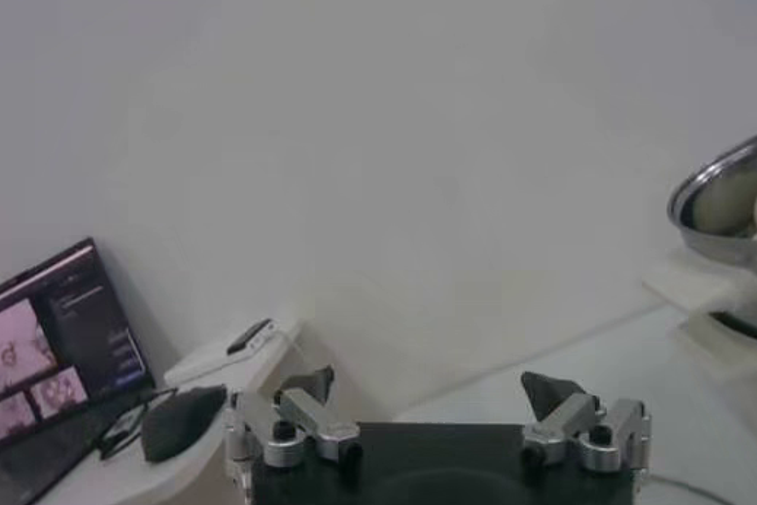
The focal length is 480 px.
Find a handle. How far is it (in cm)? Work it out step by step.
Pixel: (702, 285)
Edge pixels: (652, 268), (749, 302)
Span in the image = sqrt((749 - 652)^2 + (302 - 268)^2) = 103 px
True span: about 6.9 cm
Distance from the camera = focal length * true span / span in the image = 480 * 6.9 / 103 = 32.2 cm
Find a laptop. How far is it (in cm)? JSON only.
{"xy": [40, 348], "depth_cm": 75.4}
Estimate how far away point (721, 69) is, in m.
0.58
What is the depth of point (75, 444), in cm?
62.1
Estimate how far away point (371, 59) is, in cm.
61.9
